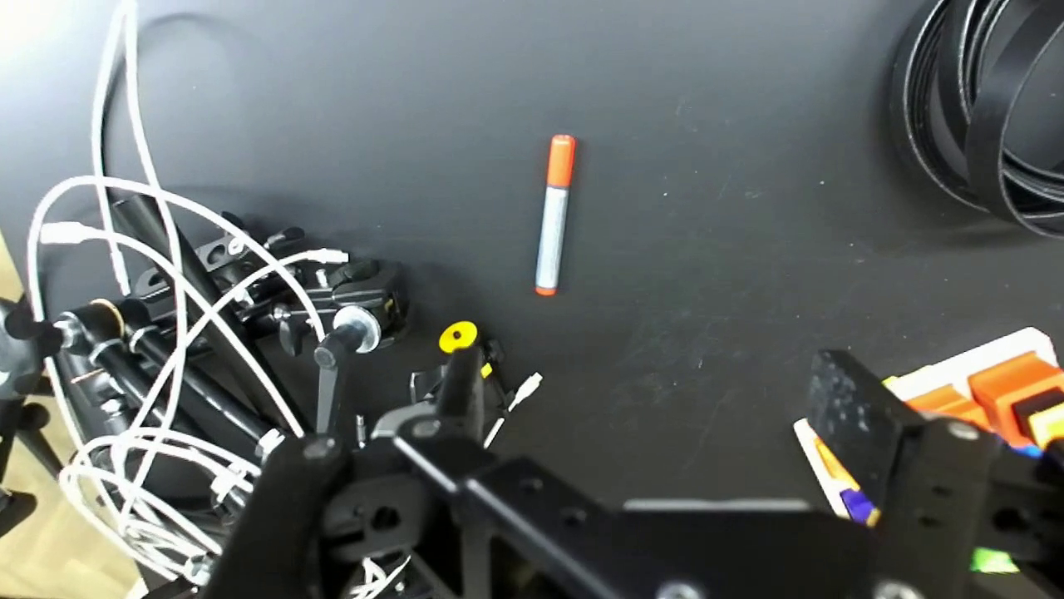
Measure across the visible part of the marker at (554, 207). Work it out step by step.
True span ≈ 13.5 cm
Edges: (543, 295), (564, 134)
Span in pixels = √((564 - 543)² + (295 - 134)²) = 162 px
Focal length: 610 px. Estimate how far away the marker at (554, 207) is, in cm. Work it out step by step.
Depth = focal length · true span / span in pixels = 610 · 13.5 / 162 = 50.8 cm
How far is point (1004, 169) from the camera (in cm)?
41.4
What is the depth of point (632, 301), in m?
0.529
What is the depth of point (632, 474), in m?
0.606
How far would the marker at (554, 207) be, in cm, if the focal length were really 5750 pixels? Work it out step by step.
Depth = focal length · true span / span in pixels = 5750 · 13.5 / 162 = 479.2 cm
